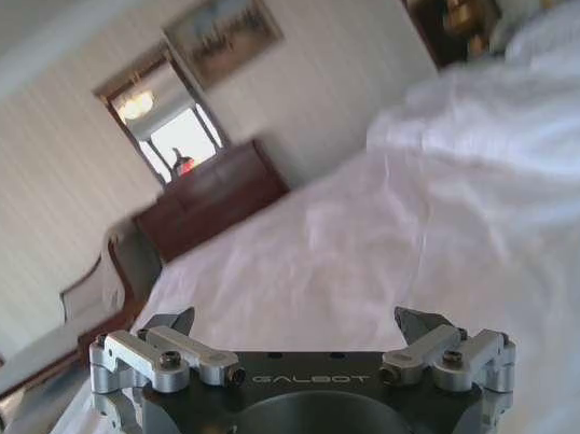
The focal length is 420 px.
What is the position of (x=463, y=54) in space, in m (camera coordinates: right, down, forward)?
(1.350, -1.275, 3.330)

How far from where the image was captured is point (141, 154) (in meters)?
3.522

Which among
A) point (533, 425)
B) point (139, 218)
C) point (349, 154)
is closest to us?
point (533, 425)

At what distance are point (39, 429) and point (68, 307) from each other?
1.116m

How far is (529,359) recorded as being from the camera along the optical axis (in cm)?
41.0

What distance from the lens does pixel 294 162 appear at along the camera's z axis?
11.952 feet

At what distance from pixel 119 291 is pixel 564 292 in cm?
310.9

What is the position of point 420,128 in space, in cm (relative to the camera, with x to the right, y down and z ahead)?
(39.1, -26.6, 127.8)

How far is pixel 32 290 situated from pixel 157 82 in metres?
2.222

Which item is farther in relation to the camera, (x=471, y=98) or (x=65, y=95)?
(x=65, y=95)

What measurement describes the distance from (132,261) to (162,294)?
1873 millimetres

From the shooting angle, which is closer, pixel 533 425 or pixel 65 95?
pixel 533 425

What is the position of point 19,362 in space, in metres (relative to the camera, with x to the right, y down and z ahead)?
(-2.215, 1.195, 3.350)

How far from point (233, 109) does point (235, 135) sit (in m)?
0.214

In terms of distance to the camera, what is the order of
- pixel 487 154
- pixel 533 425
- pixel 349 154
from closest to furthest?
pixel 533 425, pixel 487 154, pixel 349 154

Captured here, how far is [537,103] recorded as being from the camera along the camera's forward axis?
28.73 inches

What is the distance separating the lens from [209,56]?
3.412 meters

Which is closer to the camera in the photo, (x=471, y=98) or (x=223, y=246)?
(x=471, y=98)

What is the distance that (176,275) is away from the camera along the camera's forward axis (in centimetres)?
160.5

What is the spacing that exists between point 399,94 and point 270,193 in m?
1.382

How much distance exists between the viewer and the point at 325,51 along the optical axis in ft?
11.310

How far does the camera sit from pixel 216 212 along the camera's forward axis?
10.639 ft

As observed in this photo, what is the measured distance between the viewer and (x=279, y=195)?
127.54 inches
